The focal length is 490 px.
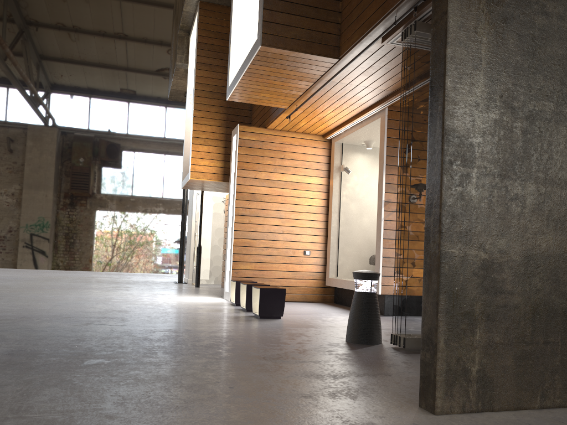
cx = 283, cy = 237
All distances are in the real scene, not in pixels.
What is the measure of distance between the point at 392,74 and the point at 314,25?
115cm

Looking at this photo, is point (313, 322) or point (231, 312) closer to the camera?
point (313, 322)

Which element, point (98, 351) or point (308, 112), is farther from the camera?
point (308, 112)

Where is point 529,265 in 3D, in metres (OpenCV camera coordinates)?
(1.36, 0.16, 2.72)

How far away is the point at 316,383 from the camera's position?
3.05 metres

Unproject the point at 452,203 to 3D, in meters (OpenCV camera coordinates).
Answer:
(0.89, -0.18, 2.58)

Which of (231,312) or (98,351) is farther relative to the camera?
(231,312)

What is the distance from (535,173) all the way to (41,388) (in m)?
2.97

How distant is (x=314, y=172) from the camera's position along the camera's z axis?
352 inches

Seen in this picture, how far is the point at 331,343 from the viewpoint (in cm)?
458

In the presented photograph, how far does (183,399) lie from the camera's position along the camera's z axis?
2.59 meters

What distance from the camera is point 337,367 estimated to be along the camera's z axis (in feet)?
11.7

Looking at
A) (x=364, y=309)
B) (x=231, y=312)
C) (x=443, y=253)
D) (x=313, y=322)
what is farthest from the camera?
(x=231, y=312)

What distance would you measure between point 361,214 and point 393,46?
14.0ft

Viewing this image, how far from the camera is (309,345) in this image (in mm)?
4438

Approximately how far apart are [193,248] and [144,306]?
6090 mm

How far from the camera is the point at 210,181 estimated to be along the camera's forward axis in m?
9.61

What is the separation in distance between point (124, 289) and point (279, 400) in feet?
26.5

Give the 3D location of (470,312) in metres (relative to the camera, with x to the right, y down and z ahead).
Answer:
(0.99, 0.40, 2.60)

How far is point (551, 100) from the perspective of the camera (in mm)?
2798

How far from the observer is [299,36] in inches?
215

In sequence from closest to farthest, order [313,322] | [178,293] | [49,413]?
[49,413], [313,322], [178,293]

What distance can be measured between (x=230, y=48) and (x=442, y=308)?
575cm
